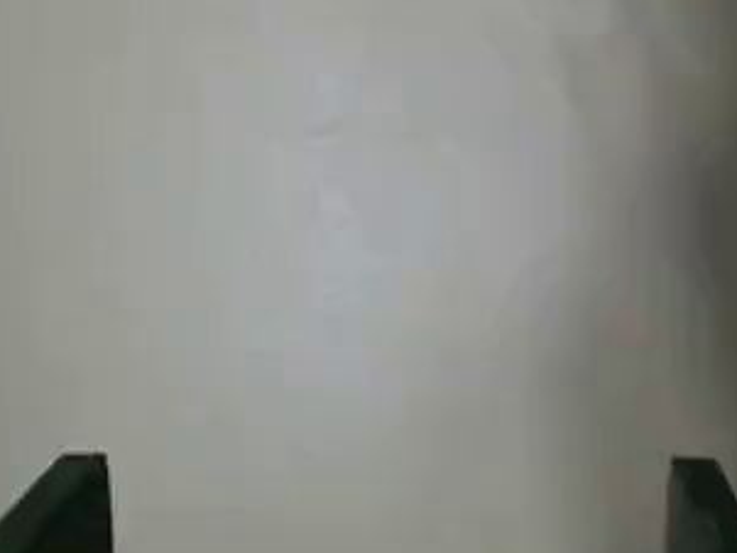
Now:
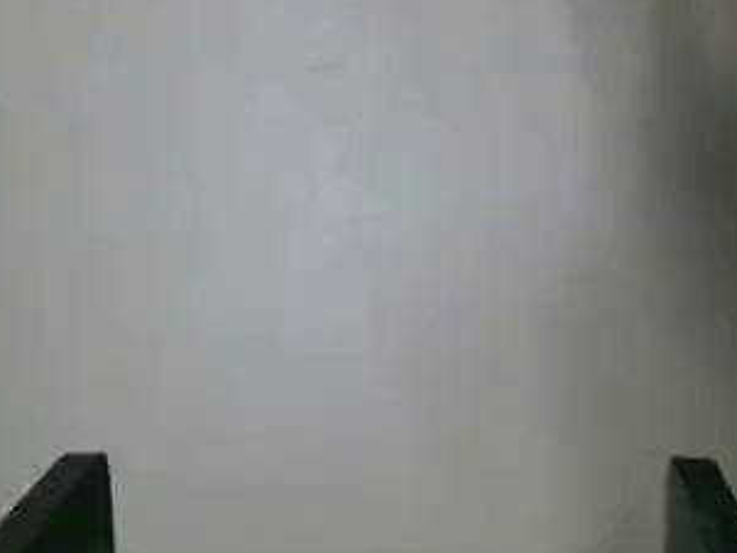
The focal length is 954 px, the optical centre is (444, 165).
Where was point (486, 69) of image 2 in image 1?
[482, 130]
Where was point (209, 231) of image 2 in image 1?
[222, 284]
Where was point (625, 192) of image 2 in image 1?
[618, 245]
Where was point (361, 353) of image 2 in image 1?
[366, 400]
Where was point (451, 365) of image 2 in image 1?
[453, 412]
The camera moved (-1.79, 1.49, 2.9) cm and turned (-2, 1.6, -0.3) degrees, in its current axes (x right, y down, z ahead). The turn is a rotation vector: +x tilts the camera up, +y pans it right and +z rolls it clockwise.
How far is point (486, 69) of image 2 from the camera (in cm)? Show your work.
In image 1: (482, 130)
Lens distortion: small
With the camera's turn undone = (482, 130) rotated by (2, -1.6, 0.3) degrees = (456, 97)
Shift in x = 456 - 486 = -30 px
Pixels from centre = 456 - 444 = 12 px
Depth = (focal length · move right - pixels from centre · move ahead) / shift = (954 · (-1.79) - 12 · 2.9) / (-30) = (-1707.66 - 34.8) / (-30) = -1742.46 / (-30) = 58.1 cm
